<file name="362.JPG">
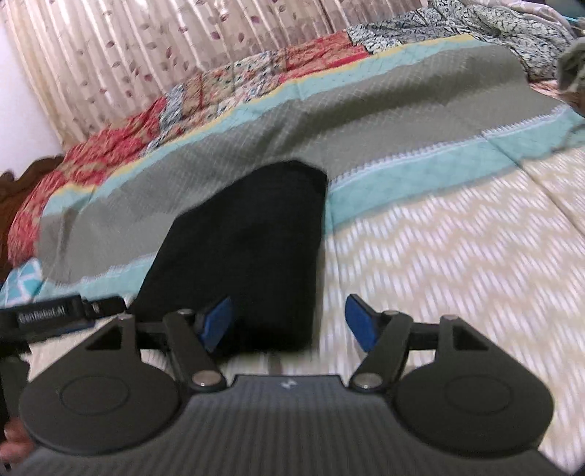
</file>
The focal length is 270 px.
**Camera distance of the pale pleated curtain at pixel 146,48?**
about 0.921 m

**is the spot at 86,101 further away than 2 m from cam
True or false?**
false

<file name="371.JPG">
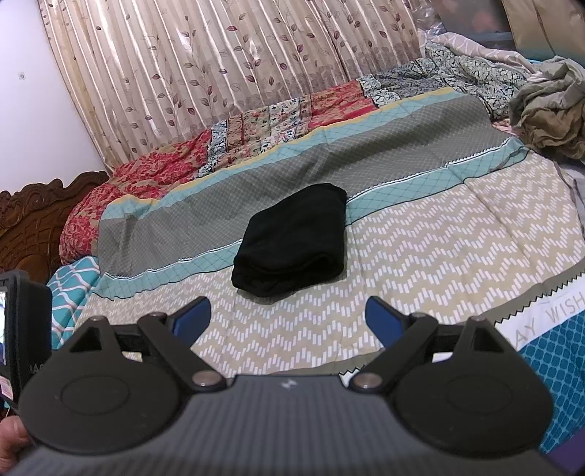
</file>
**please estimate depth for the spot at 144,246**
about 0.805 m

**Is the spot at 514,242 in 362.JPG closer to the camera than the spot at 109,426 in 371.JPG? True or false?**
false

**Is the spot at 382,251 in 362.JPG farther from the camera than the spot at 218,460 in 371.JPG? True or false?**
true

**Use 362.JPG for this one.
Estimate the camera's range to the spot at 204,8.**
about 0.835 m

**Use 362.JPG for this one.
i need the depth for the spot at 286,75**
about 0.675 m

